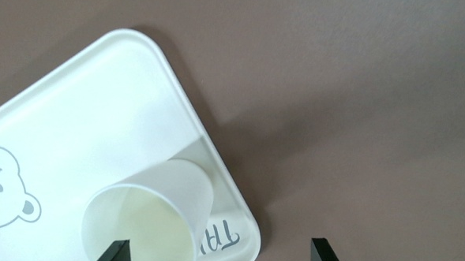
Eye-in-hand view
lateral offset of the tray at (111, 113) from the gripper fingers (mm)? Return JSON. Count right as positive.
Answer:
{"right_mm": -98}
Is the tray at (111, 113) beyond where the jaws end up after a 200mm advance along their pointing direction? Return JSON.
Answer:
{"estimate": false}
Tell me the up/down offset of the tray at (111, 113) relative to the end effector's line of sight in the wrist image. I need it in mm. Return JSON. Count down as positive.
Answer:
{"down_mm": -64}
